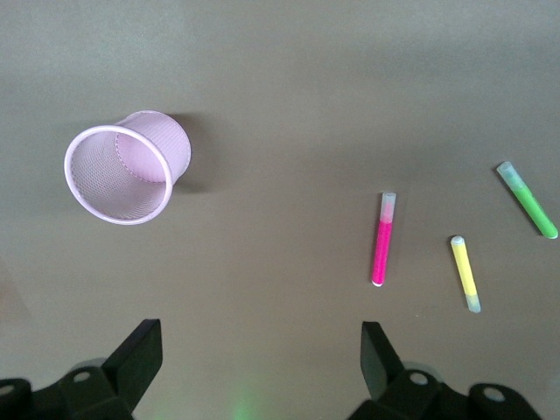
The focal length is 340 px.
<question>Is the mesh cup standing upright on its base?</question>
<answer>No, the mesh cup is lying on its side.</answer>
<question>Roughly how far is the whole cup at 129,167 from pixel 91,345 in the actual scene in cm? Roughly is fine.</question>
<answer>30</answer>
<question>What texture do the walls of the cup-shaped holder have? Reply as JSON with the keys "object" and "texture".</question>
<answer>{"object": "cup-shaped holder", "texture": "mesh"}</answer>
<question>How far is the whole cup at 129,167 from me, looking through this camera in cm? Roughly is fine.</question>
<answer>38</answer>
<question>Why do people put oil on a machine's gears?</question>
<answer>Oil reduces friction between the gears, so they run smoothly and wear out more slowly.</answer>
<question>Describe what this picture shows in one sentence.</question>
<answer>A pale pink mesh cup lies on a plain grey-brown surface to the left of a pink, a yellow and a green marker, with two black gripper fingers at the bottom edge.</answer>
